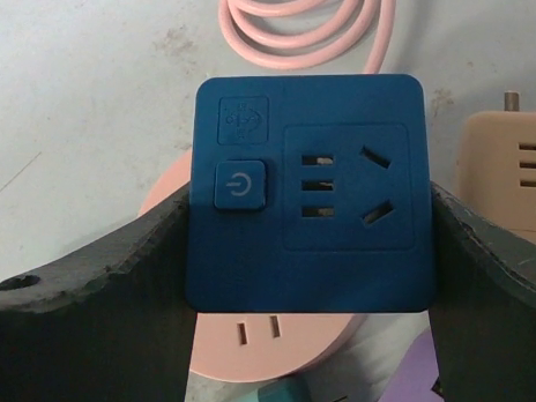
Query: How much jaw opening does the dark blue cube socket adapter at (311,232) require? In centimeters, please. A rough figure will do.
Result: 6 centimeters.
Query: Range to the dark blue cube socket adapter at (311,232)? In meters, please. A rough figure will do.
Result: 0.12 meters.
